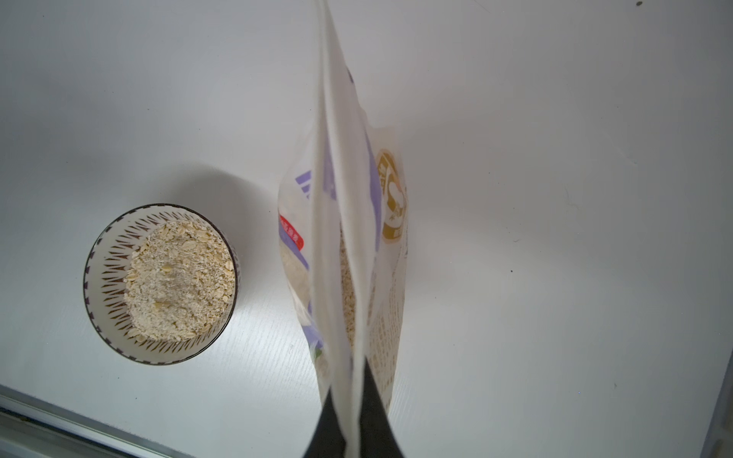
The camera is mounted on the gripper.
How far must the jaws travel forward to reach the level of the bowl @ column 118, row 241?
~11.6 centimeters.

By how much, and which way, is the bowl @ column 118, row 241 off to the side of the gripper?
Left: 19.3 centimeters.

